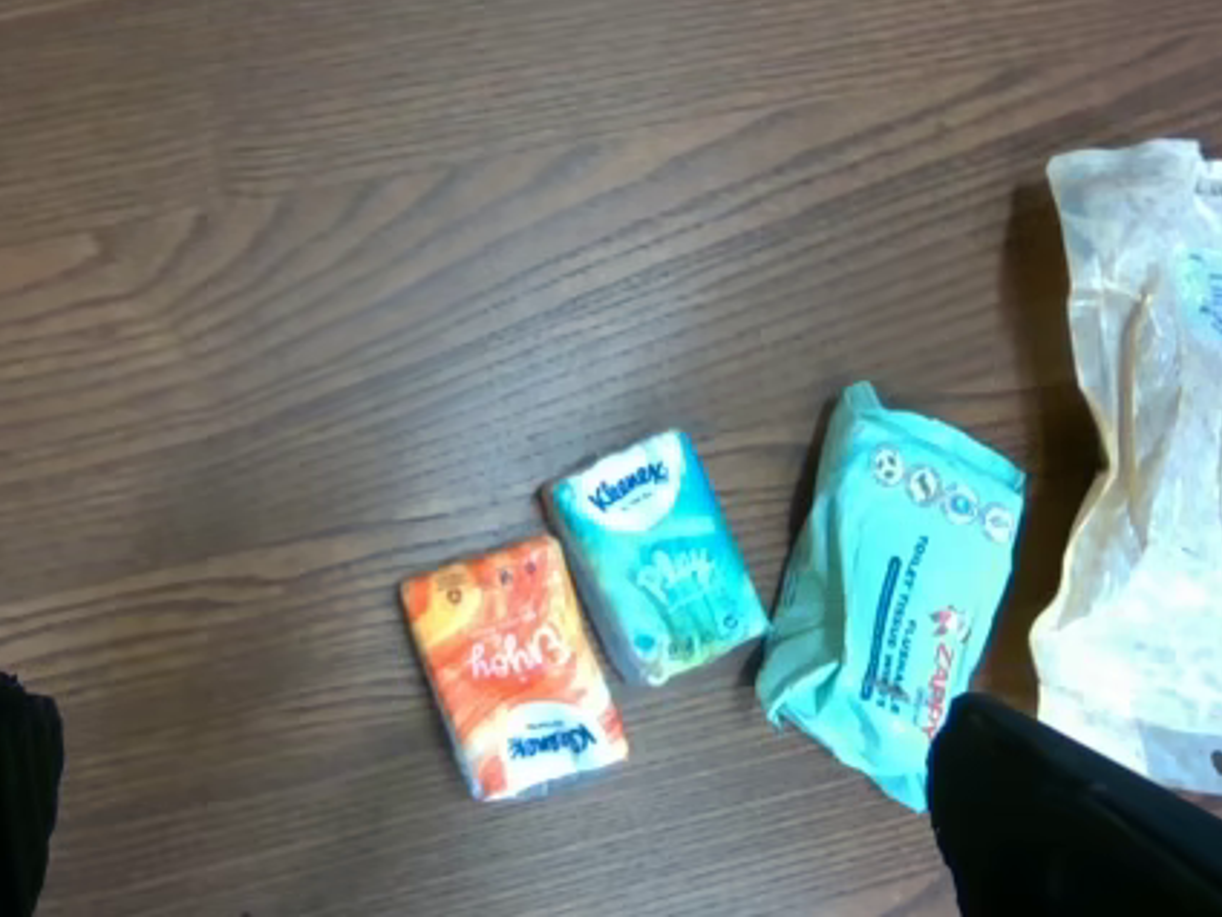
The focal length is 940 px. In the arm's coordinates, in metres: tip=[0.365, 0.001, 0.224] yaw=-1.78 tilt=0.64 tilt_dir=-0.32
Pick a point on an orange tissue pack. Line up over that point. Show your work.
Orange tissue pack: at (494, 612)
Where the gripper would land: (432, 620)
Offset right in the picture: about 0.019 m
Offset up in the picture: about 0.002 m
Picture right, in the arm's axes = (cos(yaw), sin(yaw)) = (cos(-1.78), sin(-1.78)) = (-0.208, -0.978)
Picture up, in the arm's axes = (-sin(yaw), cos(yaw)) = (0.978, -0.208)
Move = offset right * picture right + offset up * picture up = 0.019 * (-0.208, -0.978) + 0.002 * (0.978, -0.208) = (-0.002, -0.019) m
Target = tip + move = (0.365, 0.001) + (-0.002, -0.019) = (0.363, -0.018) m
Length of the move = sqrt((-0.002)^2 + (-0.019)^2) = 0.019 m
Lined up before the move (within 0.02 m)? 0.019 < 0.02, so yes
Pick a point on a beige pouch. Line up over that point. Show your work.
Beige pouch: at (1217, 641)
Where the gripper would land: (432, 620)
Offset right in the picture: about 0.265 m
Offset up in the picture: about -0.008 m
Picture right, in the arm's axes = (cos(yaw), sin(yaw)) = (cos(-1.78), sin(-1.78)) = (-0.208, -0.978)
Picture up, in the arm's axes = (-sin(yaw), cos(yaw)) = (0.978, -0.208)
Move = offset right * picture right + offset up * picture up = 0.265 * (-0.208, -0.978) + (-0.008) * (0.978, -0.208) = (-0.063, -0.258) m
Target = tip + move = (0.365, 0.001) + (-0.063, -0.258) = (0.302, -0.257) m
Length of the move = sqrt((-0.063)^2 + (-0.258)^2) = 0.266 m
Lined up before the move (within 0.02 m)? 0.266 >= 0.02, so no
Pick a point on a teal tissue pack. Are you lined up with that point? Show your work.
Teal tissue pack: at (635, 511)
Where the gripper would land: (432, 620)
Offset right in the picture: about 0.064 m
Offset up in the picture: about 0.034 m
Picture right, in the arm's axes = (cos(yaw), sin(yaw)) = (cos(-1.78), sin(-1.78)) = (-0.208, -0.978)
Picture up, in the arm's axes = (-sin(yaw), cos(yaw)) = (0.978, -0.208)
Move = offset right * picture right + offset up * picture up = 0.064 * (-0.208, -0.978) + 0.034 * (0.978, -0.208) = (0.020, -0.070) m
Target = tip + move = (0.365, 0.001) + (0.020, -0.070) = (0.385, -0.069) m
Length of the move = sqrt(0.020^2 + (-0.070)^2) = 0.073 m
Lined up (within 0.02 m)? 0.073 >= 0.02, so no
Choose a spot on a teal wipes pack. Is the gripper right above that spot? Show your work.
Teal wipes pack: at (903, 555)
Where the gripper would land: (432, 620)
Offset right in the picture: about 0.158 m
Offset up in the picture: about 0.020 m
Picture right, in the arm's axes = (cos(yaw), sin(yaw)) = (cos(-1.78), sin(-1.78)) = (-0.208, -0.978)
Picture up, in the arm's axes = (-sin(yaw), cos(yaw)) = (0.978, -0.208)
Move = offset right * picture right + offset up * picture up = 0.158 * (-0.208, -0.978) + 0.020 * (0.978, -0.208) = (-0.013, -0.159) m
Target = tip + move = (0.365, 0.001) + (-0.013, -0.159) = (0.352, -0.158) m
Length of the move = sqrt((-0.013)^2 + (-0.159)^2) = 0.160 m
Lined up (within 0.02 m)? 0.160 >= 0.02, so no
